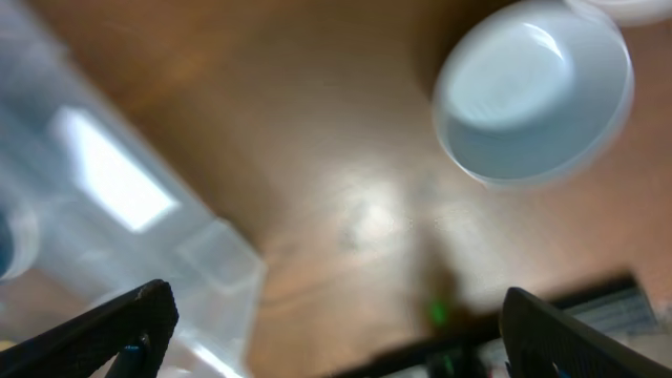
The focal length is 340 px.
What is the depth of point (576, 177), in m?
0.29
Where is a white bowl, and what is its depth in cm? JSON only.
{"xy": [536, 84], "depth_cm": 25.6}
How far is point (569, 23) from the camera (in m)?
0.23
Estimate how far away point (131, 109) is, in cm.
29.5
